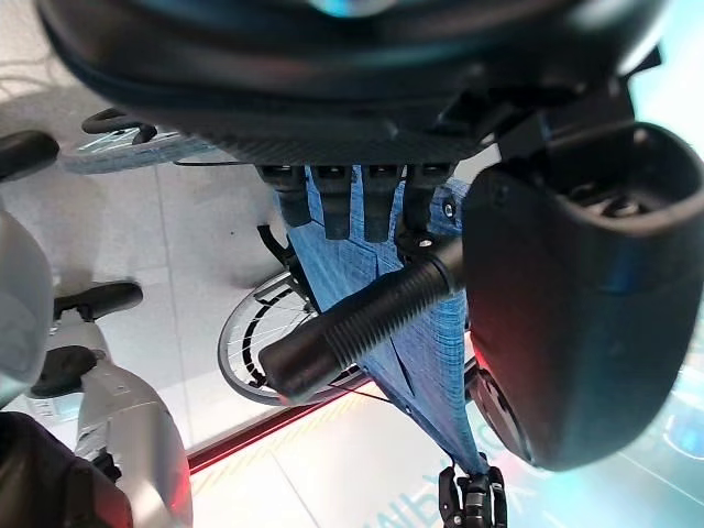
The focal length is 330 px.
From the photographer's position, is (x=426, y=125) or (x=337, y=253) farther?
(x=337, y=253)

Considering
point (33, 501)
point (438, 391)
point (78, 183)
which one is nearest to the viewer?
point (33, 501)

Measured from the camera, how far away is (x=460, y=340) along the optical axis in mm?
246

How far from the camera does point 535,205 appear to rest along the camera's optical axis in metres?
0.055

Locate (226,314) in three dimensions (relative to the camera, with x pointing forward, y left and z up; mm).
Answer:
(938, 406, -112)

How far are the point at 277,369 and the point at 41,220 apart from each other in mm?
767

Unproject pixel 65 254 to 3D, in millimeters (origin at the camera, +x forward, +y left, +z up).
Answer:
(657, 605, 38)

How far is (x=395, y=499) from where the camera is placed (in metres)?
0.964

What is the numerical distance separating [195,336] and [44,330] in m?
0.701

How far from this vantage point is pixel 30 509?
0.187 meters

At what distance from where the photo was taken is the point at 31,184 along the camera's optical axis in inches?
22.93

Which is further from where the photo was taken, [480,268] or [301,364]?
[301,364]

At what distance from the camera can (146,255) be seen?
759mm

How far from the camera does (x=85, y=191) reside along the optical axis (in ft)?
2.101

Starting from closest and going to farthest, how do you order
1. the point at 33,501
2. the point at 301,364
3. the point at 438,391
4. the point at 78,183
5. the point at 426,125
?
the point at 426,125, the point at 301,364, the point at 33,501, the point at 438,391, the point at 78,183

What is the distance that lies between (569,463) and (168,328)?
0.965 metres

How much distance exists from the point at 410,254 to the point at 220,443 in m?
1.205

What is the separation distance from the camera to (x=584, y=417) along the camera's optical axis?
0.063 meters

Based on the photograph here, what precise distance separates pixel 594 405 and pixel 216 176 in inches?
34.32

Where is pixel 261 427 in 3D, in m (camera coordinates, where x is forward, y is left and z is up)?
(1.150, 0.376, -0.531)

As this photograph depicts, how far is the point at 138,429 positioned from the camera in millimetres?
341

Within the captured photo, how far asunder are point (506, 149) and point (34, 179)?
2.705 ft

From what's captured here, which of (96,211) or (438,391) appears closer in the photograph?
(438,391)
